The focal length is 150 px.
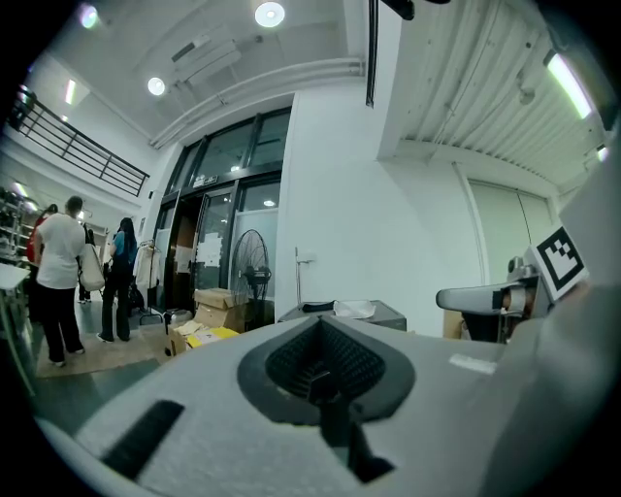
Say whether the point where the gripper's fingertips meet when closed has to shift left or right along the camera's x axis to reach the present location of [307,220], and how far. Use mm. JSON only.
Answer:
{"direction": "left", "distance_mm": 78}

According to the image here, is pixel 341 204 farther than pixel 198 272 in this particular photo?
No

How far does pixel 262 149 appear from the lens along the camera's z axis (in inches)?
93.65

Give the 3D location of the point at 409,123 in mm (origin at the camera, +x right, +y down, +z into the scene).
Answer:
(1098, -1397, 1205)

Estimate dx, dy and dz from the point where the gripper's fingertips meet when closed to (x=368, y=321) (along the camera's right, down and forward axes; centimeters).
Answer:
(22.0, 26.7, 44.6)

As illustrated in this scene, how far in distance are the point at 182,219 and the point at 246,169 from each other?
175.1cm

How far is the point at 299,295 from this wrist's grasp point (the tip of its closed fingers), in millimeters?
1284

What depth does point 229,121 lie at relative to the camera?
100.63 inches

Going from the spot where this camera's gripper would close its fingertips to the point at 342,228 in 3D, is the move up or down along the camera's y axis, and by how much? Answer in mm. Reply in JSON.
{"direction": "up", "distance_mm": 222}

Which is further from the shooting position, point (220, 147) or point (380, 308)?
point (220, 147)

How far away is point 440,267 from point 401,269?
0.433 m

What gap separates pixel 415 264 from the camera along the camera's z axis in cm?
123.8

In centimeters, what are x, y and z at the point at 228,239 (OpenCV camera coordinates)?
(-122.4, -9.1, 193.2)

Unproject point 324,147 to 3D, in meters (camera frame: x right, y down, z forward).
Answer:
(0.136, -1.255, 1.659)

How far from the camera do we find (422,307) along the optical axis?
1.149 meters

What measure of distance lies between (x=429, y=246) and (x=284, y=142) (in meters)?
2.736

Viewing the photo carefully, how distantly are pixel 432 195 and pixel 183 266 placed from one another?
4.087m

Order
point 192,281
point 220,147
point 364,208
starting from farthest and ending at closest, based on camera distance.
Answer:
point 220,147, point 192,281, point 364,208

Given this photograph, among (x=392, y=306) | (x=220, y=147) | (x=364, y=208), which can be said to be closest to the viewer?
(x=392, y=306)

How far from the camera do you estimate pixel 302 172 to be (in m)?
1.631

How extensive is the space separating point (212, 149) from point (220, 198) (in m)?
1.777

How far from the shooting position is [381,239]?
4.398 feet

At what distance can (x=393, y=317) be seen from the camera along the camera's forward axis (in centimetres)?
56.1

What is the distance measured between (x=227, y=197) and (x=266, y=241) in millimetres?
1129

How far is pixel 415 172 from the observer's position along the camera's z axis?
1409 millimetres

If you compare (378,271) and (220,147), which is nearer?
(378,271)

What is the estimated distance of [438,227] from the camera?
1259 mm
